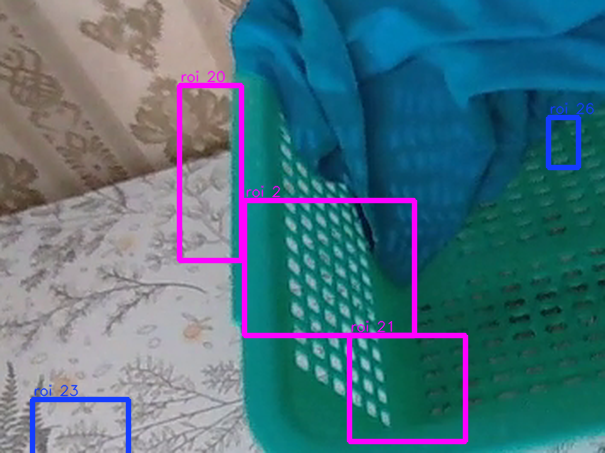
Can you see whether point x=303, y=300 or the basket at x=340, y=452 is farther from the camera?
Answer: Point x=303, y=300.
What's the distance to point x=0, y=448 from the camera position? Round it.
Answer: Approx. 0.36 metres.
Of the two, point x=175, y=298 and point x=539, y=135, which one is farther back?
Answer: Point x=175, y=298.
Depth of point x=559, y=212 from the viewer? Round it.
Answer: Approx. 0.34 metres.
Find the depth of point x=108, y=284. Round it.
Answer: Approx. 0.41 metres.
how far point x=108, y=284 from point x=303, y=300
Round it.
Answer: Approx. 0.20 metres.
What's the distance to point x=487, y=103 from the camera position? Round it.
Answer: Approx. 0.31 metres.
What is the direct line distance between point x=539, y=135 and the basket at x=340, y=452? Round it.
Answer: Approx. 0.21 metres.
